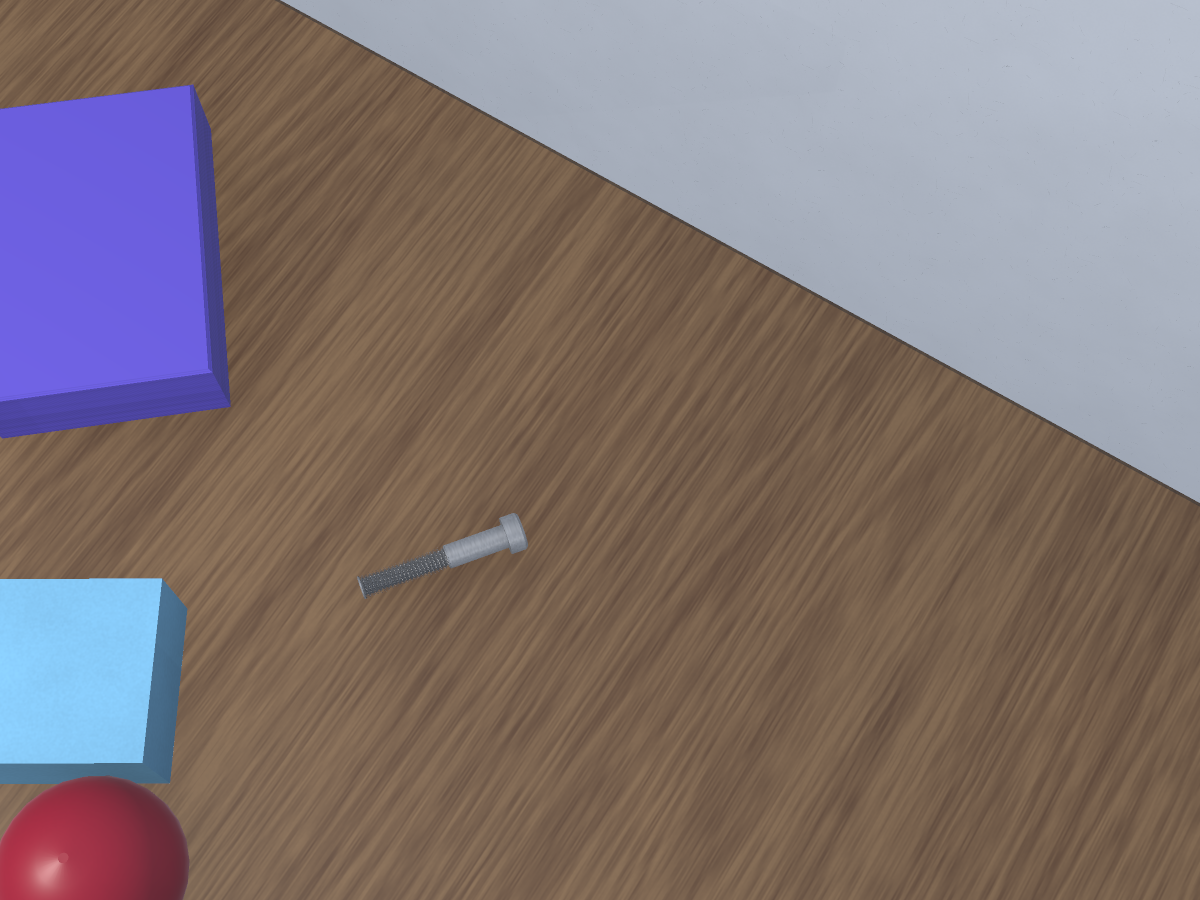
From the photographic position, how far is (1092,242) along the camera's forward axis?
0.72 metres

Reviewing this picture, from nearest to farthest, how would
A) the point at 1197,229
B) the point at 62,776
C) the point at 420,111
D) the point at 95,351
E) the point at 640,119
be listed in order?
the point at 62,776
the point at 95,351
the point at 420,111
the point at 1197,229
the point at 640,119

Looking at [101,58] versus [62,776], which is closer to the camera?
[62,776]

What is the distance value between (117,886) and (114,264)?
0.503 ft

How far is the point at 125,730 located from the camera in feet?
1.11

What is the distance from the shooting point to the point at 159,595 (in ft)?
1.15

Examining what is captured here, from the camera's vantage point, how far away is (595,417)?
39.3 cm

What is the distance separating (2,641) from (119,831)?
57mm

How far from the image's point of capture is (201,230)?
1.275ft

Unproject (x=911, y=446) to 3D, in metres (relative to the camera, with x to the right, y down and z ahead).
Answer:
(0.078, -0.001, 0.390)

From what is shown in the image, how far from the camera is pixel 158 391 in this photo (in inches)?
14.91

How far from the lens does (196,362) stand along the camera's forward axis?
37.4 cm

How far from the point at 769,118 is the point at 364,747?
0.50 meters

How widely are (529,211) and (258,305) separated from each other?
0.248 ft

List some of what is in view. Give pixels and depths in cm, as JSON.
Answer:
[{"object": "bolt", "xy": [451, 555], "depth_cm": 37.1}]

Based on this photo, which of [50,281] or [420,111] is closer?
[50,281]

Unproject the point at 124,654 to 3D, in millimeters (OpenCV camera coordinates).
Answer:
(-105, 45, 345)

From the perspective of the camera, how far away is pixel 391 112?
0.43m
